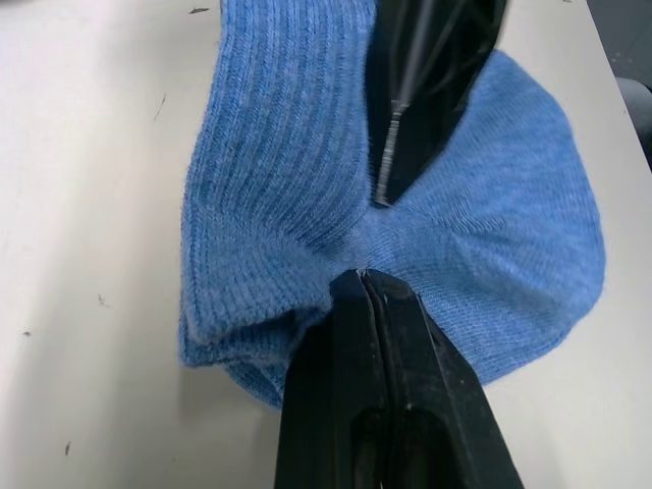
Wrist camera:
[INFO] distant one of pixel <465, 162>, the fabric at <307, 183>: Pixel <465, 162>
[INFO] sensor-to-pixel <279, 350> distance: 6.9 cm
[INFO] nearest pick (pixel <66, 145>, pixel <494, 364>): Pixel <494, 364>
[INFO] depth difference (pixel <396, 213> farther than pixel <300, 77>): 3.1 cm
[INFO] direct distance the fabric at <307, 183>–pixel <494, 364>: 5.9 cm
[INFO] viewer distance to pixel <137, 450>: 9.4 cm
